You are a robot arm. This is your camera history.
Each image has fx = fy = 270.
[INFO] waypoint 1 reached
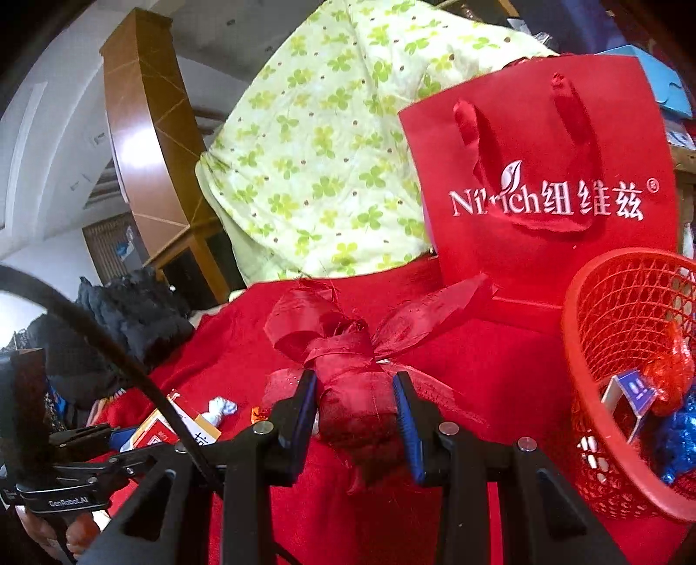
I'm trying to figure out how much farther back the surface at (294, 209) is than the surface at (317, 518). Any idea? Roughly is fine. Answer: 0.83 metres
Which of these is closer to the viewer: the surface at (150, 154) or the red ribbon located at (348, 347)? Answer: the red ribbon located at (348, 347)
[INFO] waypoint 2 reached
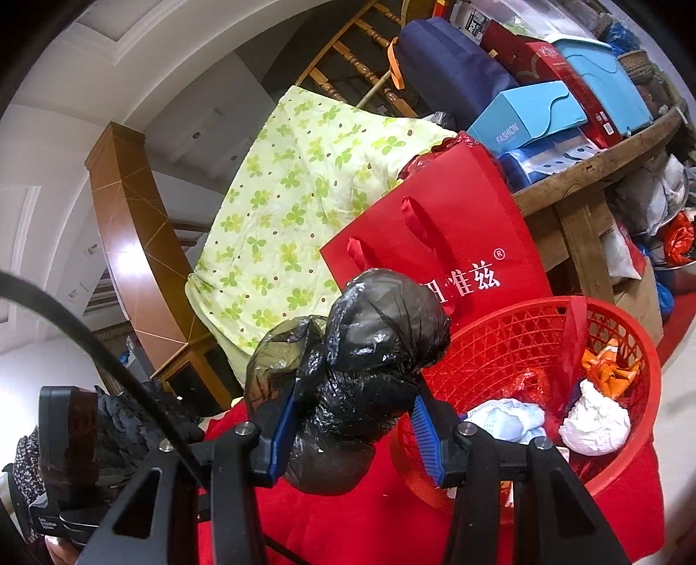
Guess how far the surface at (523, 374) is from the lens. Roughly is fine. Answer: 0.24 metres
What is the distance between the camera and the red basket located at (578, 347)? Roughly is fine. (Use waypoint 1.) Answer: 0.11 metres
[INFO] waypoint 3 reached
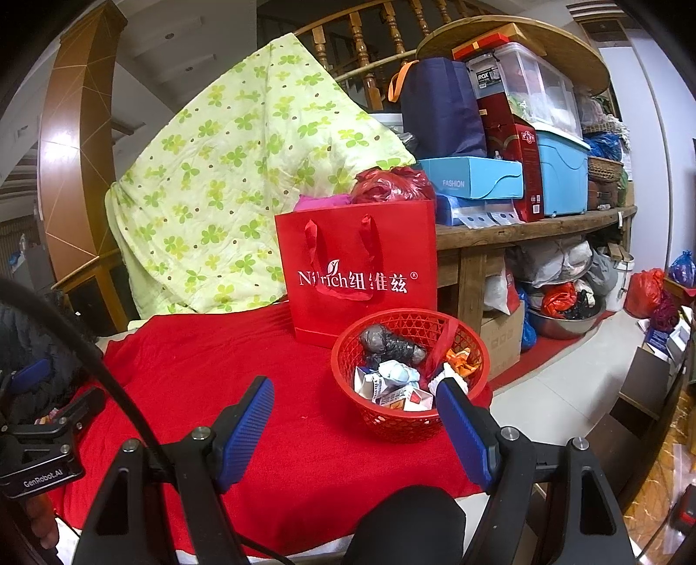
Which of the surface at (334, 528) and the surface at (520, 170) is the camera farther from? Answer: the surface at (520, 170)
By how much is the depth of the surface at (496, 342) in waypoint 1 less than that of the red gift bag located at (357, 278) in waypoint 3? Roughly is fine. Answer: 0.22 metres
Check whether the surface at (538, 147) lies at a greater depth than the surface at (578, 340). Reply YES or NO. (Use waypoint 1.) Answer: YES
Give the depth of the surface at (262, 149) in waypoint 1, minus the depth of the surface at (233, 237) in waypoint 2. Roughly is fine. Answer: -0.29 metres
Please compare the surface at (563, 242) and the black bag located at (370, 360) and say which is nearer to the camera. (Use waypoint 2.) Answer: the black bag located at (370, 360)
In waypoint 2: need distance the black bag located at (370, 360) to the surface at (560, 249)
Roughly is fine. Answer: 0.50 metres
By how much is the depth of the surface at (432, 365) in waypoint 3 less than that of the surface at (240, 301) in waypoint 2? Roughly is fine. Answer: 0.85 metres
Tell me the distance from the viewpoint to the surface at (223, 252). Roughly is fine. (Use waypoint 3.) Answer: 1.14 metres
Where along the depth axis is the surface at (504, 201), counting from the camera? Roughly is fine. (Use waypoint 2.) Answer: 0.25 metres
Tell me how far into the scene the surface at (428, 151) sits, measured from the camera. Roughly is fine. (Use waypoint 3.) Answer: 0.69 metres
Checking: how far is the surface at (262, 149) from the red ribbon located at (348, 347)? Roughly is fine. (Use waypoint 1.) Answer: 1.18 metres
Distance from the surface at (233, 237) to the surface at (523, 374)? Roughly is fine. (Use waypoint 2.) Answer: 1.37 metres
